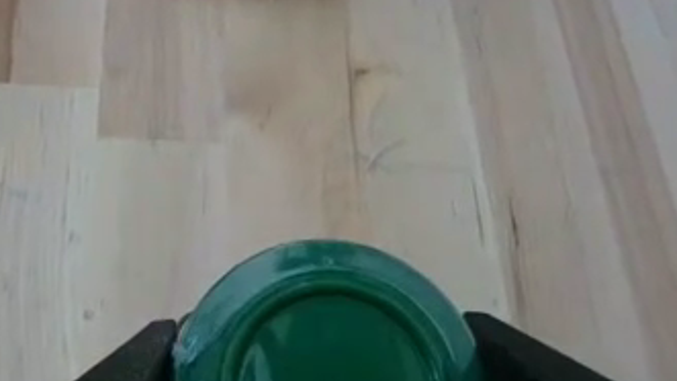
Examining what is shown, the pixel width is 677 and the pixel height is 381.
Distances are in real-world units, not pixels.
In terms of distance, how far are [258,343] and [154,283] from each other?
117 mm

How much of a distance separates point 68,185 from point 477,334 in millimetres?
149

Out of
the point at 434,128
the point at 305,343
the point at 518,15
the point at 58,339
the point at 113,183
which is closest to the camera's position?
the point at 305,343

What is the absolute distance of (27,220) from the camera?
0.194 metres

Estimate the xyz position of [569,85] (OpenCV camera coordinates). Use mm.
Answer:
(87, -40, 268)

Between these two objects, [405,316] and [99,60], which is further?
[99,60]

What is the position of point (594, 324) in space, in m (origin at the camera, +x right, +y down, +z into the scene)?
(0.082, 0.044, 0.223)

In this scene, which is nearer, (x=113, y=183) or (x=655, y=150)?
(x=113, y=183)

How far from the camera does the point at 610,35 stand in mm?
285

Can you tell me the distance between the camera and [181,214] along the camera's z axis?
207mm

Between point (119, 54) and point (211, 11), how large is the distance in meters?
0.039

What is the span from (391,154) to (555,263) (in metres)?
0.065

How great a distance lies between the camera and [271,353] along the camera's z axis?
8.7 cm

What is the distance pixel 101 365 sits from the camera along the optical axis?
0.269 feet

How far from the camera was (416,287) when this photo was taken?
9.5 cm

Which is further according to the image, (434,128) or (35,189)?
(434,128)

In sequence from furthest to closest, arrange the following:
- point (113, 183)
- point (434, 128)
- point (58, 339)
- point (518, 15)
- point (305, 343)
1. point (518, 15)
2. point (434, 128)
3. point (113, 183)
4. point (58, 339)
5. point (305, 343)

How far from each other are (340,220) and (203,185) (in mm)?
46

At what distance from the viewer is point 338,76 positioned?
245 millimetres

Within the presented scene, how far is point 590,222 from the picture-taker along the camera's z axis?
24.1 centimetres

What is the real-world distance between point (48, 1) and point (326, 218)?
128mm

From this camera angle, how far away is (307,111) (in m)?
0.235

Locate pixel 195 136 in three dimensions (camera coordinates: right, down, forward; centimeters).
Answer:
(-4.9, -1.8, 22.1)
